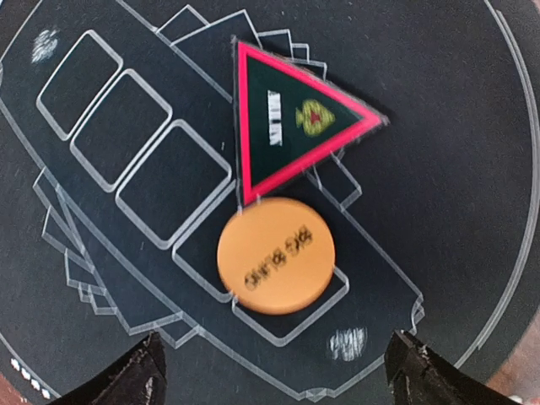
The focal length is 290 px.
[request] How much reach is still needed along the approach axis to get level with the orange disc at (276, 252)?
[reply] That'd be 34 mm.
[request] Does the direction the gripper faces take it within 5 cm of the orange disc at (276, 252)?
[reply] yes
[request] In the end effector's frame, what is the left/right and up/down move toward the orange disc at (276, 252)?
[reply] Shift 1 mm left and 21 mm up.
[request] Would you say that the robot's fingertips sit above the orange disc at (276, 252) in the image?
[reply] No.
